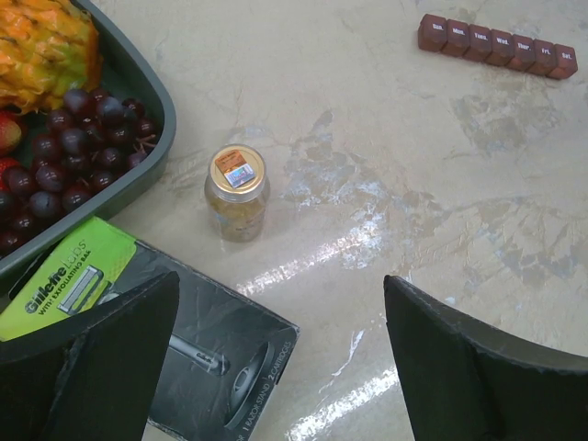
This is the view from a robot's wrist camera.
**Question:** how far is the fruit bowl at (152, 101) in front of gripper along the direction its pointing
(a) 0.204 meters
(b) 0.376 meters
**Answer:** a

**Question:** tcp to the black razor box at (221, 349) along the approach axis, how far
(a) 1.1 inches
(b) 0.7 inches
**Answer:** b

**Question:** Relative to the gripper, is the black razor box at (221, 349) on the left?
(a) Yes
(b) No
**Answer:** a

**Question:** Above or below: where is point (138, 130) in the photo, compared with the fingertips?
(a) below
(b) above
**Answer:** b

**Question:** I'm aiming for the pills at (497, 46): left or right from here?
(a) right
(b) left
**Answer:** a

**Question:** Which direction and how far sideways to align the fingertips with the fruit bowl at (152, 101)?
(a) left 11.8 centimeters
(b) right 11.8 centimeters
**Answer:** a

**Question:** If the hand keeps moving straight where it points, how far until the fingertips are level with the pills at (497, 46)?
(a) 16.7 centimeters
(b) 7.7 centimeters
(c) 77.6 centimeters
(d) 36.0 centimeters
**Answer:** d

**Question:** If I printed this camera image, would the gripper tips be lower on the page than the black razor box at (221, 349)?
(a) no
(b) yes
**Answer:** a

